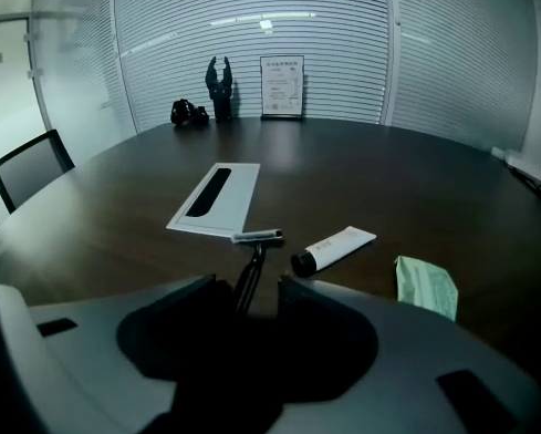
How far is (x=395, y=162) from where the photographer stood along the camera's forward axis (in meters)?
0.301

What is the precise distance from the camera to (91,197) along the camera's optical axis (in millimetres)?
187

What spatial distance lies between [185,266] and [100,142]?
1432 mm

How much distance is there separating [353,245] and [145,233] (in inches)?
7.90

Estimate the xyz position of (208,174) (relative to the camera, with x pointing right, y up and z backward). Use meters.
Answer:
(-0.097, 0.067, -0.245)

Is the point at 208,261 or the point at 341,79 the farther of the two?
the point at 341,79

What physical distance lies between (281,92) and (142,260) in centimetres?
66.1

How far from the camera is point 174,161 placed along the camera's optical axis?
28.6 centimetres

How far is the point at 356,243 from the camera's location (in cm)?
13.8

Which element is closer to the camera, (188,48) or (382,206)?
(382,206)

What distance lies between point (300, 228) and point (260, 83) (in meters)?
0.680

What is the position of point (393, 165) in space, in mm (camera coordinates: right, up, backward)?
(245, 92, -289)

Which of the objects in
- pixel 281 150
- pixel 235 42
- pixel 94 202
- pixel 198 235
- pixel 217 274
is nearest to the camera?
pixel 217 274

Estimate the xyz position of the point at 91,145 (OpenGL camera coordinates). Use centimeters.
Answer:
(-138.5, 51.8, -77.7)

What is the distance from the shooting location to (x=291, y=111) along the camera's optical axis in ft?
1.850

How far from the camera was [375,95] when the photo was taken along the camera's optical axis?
1.816 feet

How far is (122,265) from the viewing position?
11.7 cm

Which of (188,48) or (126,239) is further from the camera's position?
(188,48)

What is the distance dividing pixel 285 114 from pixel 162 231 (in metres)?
0.616

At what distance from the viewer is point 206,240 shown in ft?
0.488

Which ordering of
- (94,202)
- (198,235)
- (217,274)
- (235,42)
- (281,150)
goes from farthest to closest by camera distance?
1. (235,42)
2. (281,150)
3. (94,202)
4. (198,235)
5. (217,274)

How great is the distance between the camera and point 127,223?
0.156 metres

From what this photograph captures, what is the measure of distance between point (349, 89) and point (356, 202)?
0.648 m
